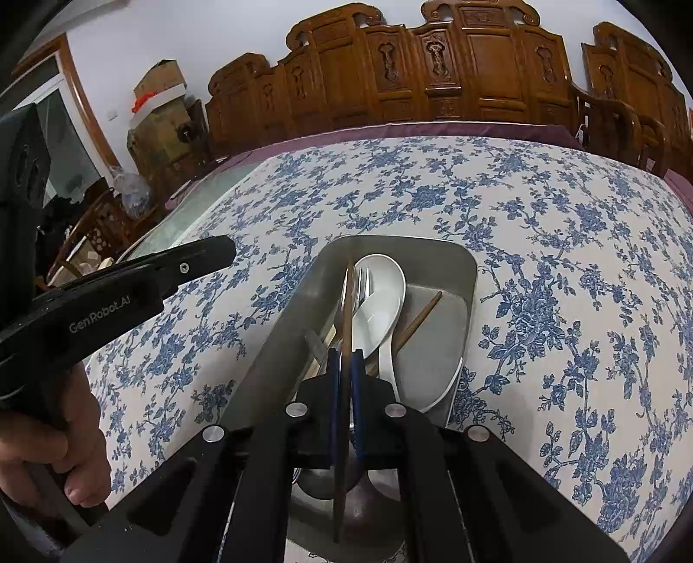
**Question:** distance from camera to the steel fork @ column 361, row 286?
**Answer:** 0.222 m, roughly.

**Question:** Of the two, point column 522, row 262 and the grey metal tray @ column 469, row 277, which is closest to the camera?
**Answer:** The grey metal tray @ column 469, row 277 is nearer.

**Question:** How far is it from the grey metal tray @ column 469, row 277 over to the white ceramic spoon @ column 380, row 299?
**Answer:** Approximately 0.068 m.

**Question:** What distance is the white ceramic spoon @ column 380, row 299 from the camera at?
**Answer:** Estimated at 0.198 m.

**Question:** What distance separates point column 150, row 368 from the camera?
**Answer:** About 0.260 m from the camera.

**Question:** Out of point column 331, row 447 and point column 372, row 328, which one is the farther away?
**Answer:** I think point column 372, row 328.

